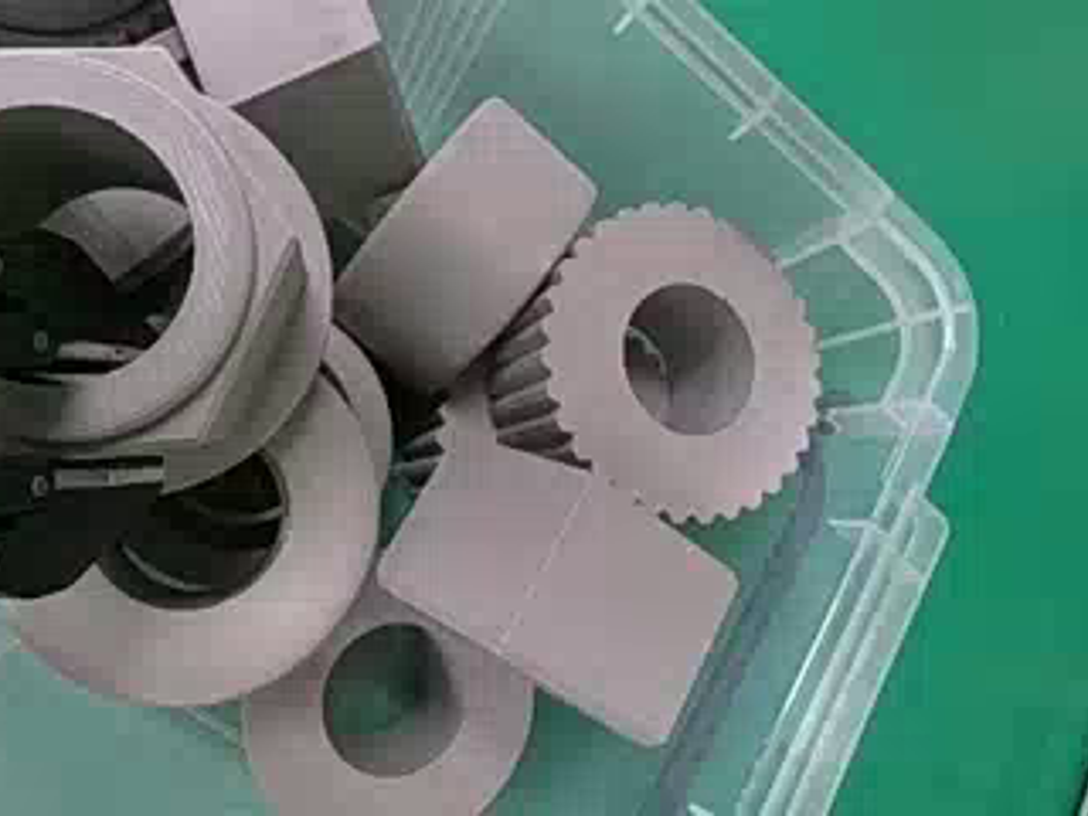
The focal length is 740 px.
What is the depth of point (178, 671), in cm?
17.6
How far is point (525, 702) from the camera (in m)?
0.259
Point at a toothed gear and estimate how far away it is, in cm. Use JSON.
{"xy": [702, 460], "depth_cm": 23.4}
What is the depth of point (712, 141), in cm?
23.3
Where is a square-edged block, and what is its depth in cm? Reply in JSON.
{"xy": [623, 613], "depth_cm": 17.6}
